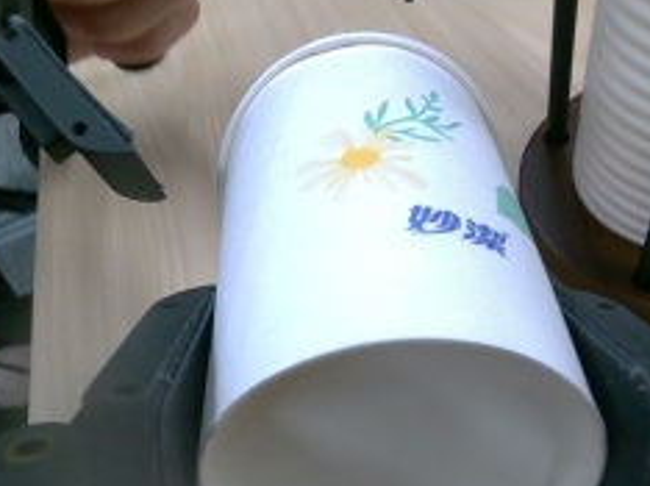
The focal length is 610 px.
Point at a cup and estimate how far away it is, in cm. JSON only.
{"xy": [401, 454], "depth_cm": 6.8}
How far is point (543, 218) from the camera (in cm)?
18.7
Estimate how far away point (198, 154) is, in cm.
25.9
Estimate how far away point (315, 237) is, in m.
0.07
